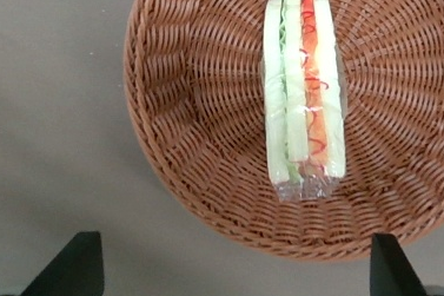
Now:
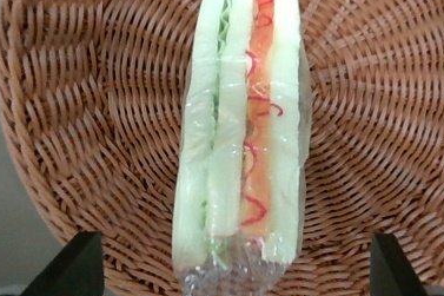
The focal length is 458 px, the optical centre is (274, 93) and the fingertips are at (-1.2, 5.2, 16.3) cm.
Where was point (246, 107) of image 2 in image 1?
[305, 85]
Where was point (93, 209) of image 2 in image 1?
[191, 169]
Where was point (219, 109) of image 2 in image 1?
[287, 86]
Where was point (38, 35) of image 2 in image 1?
[152, 49]
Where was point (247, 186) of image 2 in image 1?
[311, 132]
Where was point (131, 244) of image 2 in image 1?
[219, 194]
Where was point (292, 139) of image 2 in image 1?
[337, 102]
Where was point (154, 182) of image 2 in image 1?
[229, 151]
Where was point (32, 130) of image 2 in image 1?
[150, 114]
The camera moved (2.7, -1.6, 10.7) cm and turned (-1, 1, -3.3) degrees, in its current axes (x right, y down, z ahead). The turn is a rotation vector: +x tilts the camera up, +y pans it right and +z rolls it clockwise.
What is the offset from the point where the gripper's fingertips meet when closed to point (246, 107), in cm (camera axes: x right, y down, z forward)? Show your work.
In image 1: (305, 85)
Lens distortion: small
With the camera's turn undone = (305, 85) rotated by (1, -1, 3.3) degrees = (298, 79)
Shift in x = 298 - 246 = 52 px
Pixels from centre = 298 - 274 = 24 px
Depth = (focal length * move right - pixels from centre * move ahead) / shift = (458 * 2.7 - 24 * 10.7) / 52 = (1236.6 - 256.8) / 52 = 979.8 / 52 = 18.8 cm
Right of the camera = (x - centre x) * depth / focal length = (246 - 274) * 18.8 / 458 = -1.1 cm
Down from the camera = (y - centre y) * depth / focal length = (107 - 93) * 18.8 / 458 = 0.6 cm
From the fingertips = (right, down, depth) - fingertips = (-1.1, 0.6, 18.8) - (-1.2, 5.2, 16.3) = (0.1, -4.6, 2.5) cm
Is that point where the fingertips would close? no
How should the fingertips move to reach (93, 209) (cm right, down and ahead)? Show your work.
In image 1: (191, 169)
Lens distortion: small
With the camera's turn undone = (191, 169) rotated by (1, -1, 3.3) degrees = (179, 156)
Shift in x = 179 - 93 = 86 px
Pixels from centre = 179 - 274 = -95 px
Depth = (focal length * move right - pixels from centre * move ahead) / shift = (458 * 2.7 - (-95) * 10.7) / 86 = (1236.6 - (-1016.5)) / 86 = 2253.1 / 86 = 26.2 cm
Right of the camera = (x - centre x) * depth / focal length = (93 - 274) * 26.2 / 458 = -10.4 cm
Down from the camera = (y - centre y) * depth / focal length = (209 - 93) * 26.2 / 458 = 6.6 cm
From the fingertips = (right, down, depth) - fingertips = (-10.4, 6.6, 26.2) - (-1.2, 5.2, 16.3) = (-9.2, 1.4, 9.9) cm
Is that point where the fingertips would close? no
